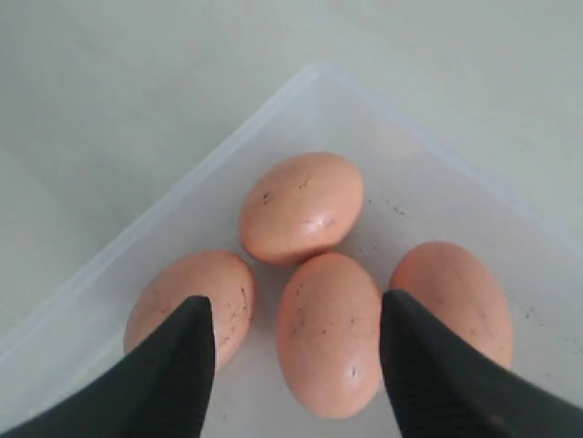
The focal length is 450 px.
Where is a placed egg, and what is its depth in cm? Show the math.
Pixel: (329, 321)
Endpoints: (328, 254), (329, 417)
Span in the image = √((329 − 328)² + (417 − 254)²) = 163 px
Actual span ≈ 5.5 cm
Distance from the camera = focal length × actual span / span in the image = 450 × 5.5 / 163 = 15.2 cm
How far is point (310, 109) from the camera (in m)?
0.237
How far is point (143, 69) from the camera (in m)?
0.253
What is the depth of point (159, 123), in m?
0.239
